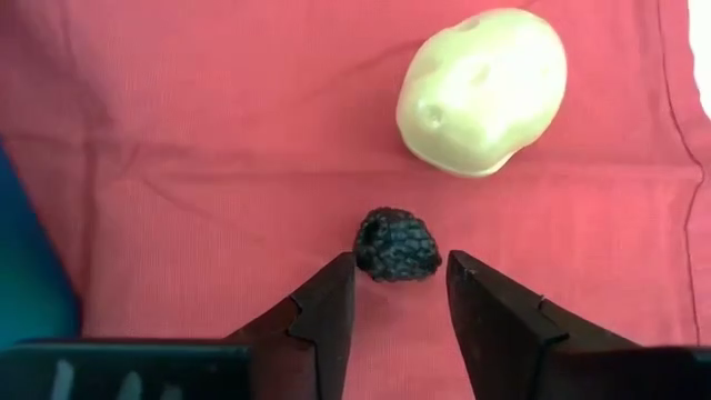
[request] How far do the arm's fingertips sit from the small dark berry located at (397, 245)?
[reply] Roughly 9 millimetres.
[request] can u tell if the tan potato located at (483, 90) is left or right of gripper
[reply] Hmm, right.
